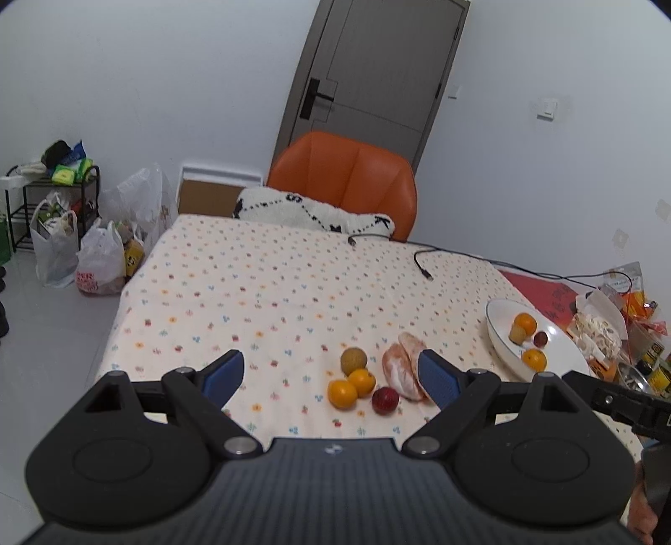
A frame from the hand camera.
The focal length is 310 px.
Q1. distance from camera to the dotted tablecloth at [260, 289]? In cm, please. Return JSON.
A1. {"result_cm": 36.9}

Q2. The surface at [302, 68] is it farther from camera than the surface at [378, 191]? Return JSON.
A2. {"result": true}

Q3. From the camera's point of view, which is nearer: the surface at [429, 42] or the surface at [557, 269]? Return JSON.
A3. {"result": "surface at [557, 269]"}

Q4. Has the surface at [493, 251] got more than 81 cm of space between it and the camera? Return JSON.
A4. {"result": true}

